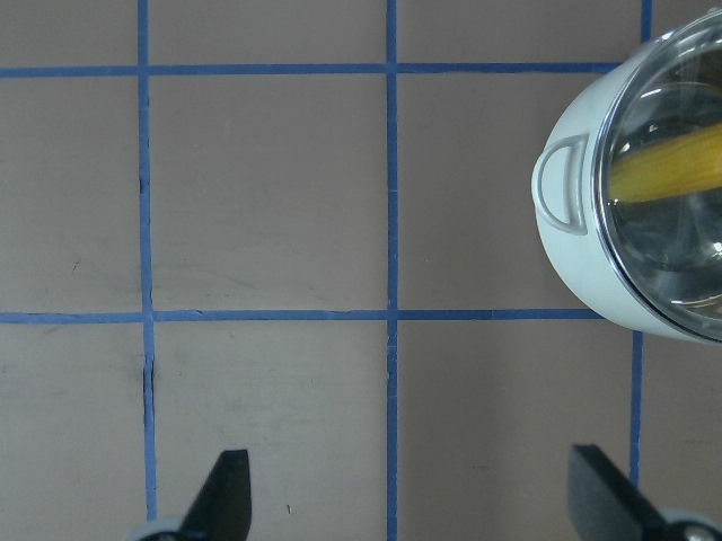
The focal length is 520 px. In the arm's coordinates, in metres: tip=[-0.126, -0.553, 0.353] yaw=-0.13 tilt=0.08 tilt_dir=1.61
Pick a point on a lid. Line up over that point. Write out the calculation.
Lid: pixel (658, 174)
Where the gripper would land: (381, 321)
Offset right in the image ≈ 0.220 m
Offset up in the image ≈ 0.129 m
Image right, in the arm's axes = (cos(yaw), sin(yaw)) = (cos(-0.13), sin(-0.13)) = (0.992, -0.130)
Image up, in the arm's axes = (-sin(yaw), cos(yaw)) = (0.130, 0.992)
Move = offset right × image right + offset up × image up = 0.220 × (0.992, -0.130) + 0.129 × (0.130, 0.992) = (0.235, 0.099) m
Goal = tip + move = (-0.126, -0.553) + (0.235, 0.099) = (0.109, -0.454) m
Length of the move = √(0.235² + 0.099²) = 0.255 m
Lined up before moving (within 0.02 m)? 0.255 ≥ 0.02, so no
